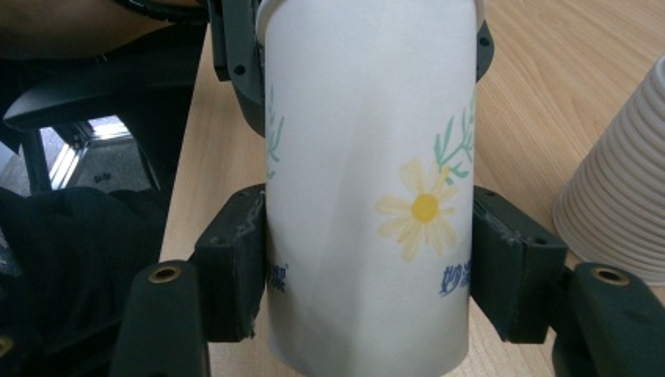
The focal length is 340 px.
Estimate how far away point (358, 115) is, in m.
0.067
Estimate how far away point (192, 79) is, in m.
0.377
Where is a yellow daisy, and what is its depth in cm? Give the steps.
Pixel: (419, 223)
Edge pixels: (416, 159), (416, 252)
Size in pixels = 252 - 159 = 93 px
True size ≈ 1.9 cm
Depth = focal length * true size / size in pixels = 340 * 1.9 / 93 = 6.9 cm
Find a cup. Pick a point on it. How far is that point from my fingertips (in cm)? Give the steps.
Where the fingertips would meet: at (358, 208), depth ≈ 11.2 cm
Cup: at (370, 58), depth ≈ 6.5 cm
Forward = object depth - fingertip depth = 6.5 - 11.2 = -4.7 cm
Right of the fingertips ≈ -0.1 cm
Down from the fingertips ≈ -3.1 cm
Total distance = sqrt(forward^2 + right^2 + down^2) = sqrt((-4.7)^2 + (-0.1)^2 + (-3.1)^2) = 5.6 cm
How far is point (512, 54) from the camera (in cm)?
34.3
